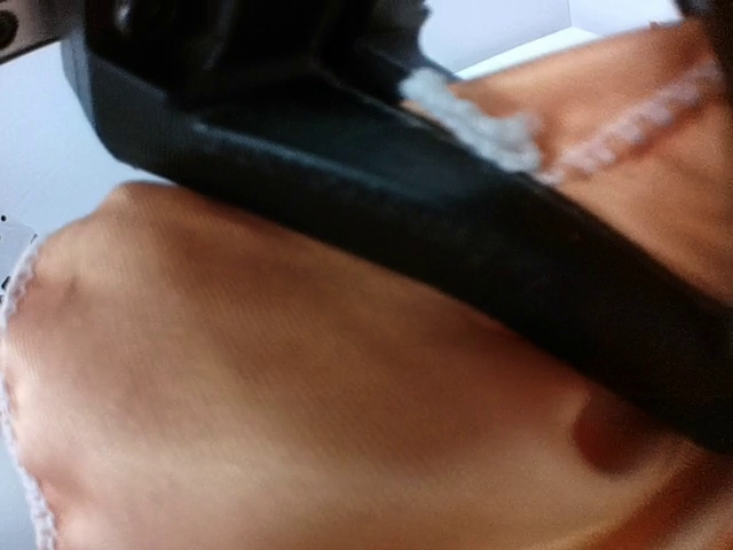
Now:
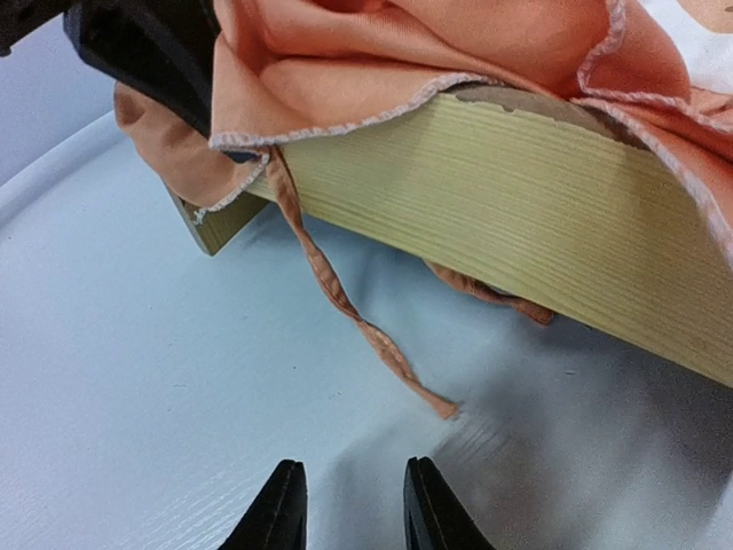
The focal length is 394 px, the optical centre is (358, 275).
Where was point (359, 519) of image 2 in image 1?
out of view
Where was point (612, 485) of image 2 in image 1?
out of view
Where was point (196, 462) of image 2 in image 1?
out of view
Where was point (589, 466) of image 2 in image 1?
out of view
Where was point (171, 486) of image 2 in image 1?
out of view
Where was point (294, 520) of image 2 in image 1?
on the gripper
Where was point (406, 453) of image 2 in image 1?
out of view
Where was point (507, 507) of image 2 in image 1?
out of view
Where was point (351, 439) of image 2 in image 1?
out of view
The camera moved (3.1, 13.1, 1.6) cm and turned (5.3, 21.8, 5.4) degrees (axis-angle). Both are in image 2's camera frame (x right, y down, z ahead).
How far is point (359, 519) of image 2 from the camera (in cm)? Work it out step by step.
Same point in image 1: out of view, so can't triangulate
Depth by eye: about 10.9 cm
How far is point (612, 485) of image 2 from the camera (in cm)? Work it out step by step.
Same point in image 1: out of view, so can't triangulate
Depth by eye: about 10.0 cm
